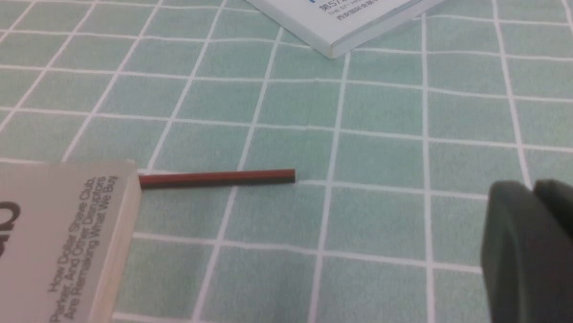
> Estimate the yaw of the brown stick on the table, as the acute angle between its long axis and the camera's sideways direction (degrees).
0
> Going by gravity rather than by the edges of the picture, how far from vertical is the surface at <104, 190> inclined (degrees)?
87
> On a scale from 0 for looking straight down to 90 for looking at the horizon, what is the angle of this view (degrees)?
44
